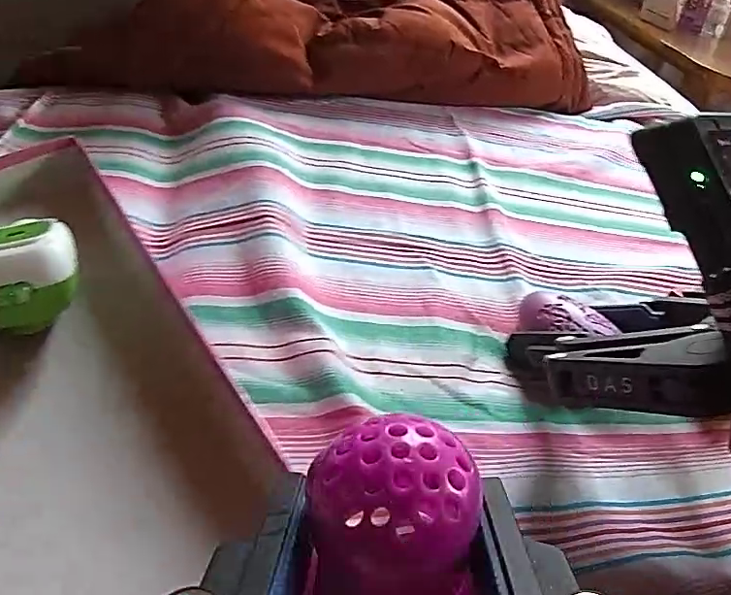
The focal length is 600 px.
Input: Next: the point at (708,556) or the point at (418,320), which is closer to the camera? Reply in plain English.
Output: The nearer one is the point at (708,556).
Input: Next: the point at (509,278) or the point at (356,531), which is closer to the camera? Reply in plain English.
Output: The nearer one is the point at (356,531).
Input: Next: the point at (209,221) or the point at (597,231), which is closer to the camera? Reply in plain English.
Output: The nearer one is the point at (209,221).
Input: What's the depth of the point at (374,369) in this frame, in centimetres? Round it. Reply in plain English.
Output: It's 26 cm away.
